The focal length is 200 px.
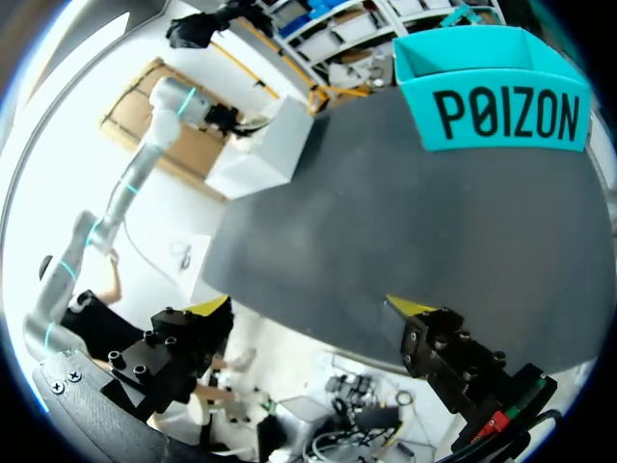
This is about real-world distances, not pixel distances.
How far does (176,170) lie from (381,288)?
150.5 cm

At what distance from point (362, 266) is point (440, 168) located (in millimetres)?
225

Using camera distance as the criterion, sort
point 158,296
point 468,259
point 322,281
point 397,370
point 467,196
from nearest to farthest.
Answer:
point 468,259 < point 467,196 < point 322,281 < point 397,370 < point 158,296

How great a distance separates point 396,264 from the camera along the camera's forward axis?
0.945 feet

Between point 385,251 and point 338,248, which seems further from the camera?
point 338,248

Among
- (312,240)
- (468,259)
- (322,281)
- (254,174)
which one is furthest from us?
(254,174)

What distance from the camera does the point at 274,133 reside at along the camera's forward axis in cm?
53.6

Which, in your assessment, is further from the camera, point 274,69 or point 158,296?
point 274,69

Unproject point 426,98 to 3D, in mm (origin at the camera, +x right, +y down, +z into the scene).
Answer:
(178, -196, 224)

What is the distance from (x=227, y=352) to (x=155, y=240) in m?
1.200

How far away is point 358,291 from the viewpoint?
31.1cm

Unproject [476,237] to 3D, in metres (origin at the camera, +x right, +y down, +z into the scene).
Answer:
(0.238, 0.013, 0.217)

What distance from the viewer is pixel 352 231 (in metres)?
0.371

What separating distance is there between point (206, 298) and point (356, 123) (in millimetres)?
1282

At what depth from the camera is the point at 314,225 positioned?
440 millimetres

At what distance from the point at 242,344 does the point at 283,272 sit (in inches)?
58.02

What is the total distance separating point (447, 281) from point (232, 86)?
227.0 cm

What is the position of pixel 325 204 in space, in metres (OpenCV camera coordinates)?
(0.036, -0.052, 0.445)

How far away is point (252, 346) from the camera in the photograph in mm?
1410

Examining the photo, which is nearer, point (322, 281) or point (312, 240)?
point (322, 281)

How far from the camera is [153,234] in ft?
3.981

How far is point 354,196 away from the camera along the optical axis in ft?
1.323

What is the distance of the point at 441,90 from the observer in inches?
7.77
